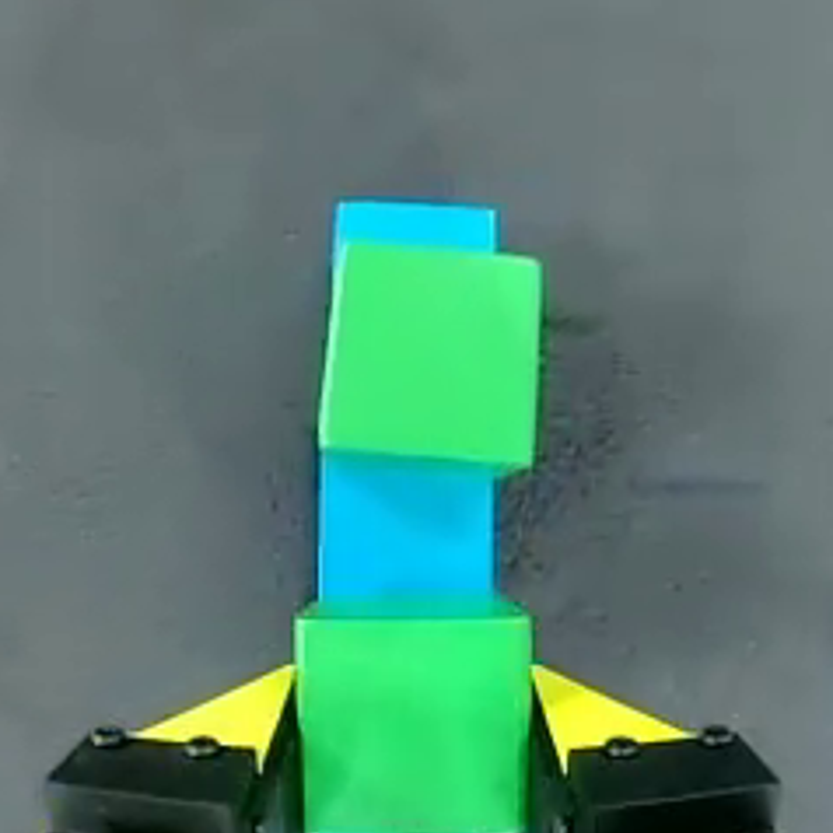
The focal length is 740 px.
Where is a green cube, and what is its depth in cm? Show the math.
Pixel: (435, 327)
Endpoints: (424, 457), (442, 248)
Size in pixels = √((442 - 424)² + (457 - 248)²) = 210 px
Real size ≈ 2.9 cm
Distance = focal length × real size / size in pixels = 740 × 2.9 / 210 = 10.2 cm
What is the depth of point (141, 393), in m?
0.155
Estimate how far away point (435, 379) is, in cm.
10.0
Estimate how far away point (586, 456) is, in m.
0.160
